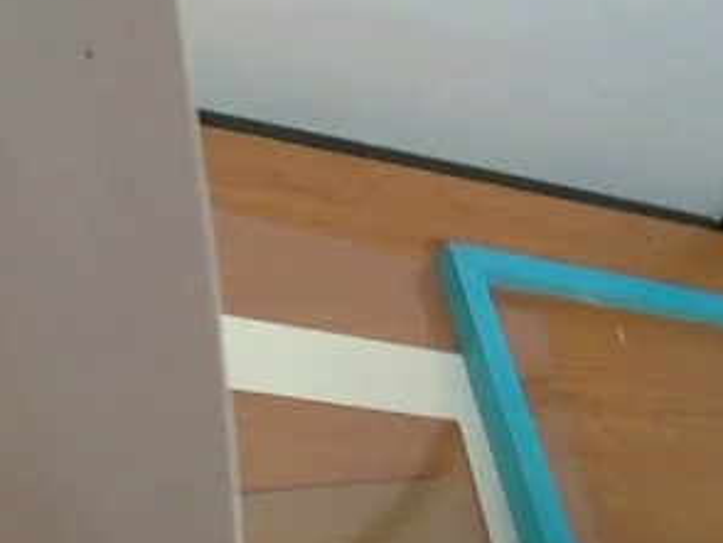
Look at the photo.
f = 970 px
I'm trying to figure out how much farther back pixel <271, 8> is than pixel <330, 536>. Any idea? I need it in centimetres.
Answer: Depth difference is 11.4 centimeters.
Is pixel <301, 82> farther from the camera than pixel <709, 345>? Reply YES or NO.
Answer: NO
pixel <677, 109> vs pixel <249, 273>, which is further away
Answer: It would be pixel <677, 109>.
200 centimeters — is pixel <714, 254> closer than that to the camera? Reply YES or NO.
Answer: YES
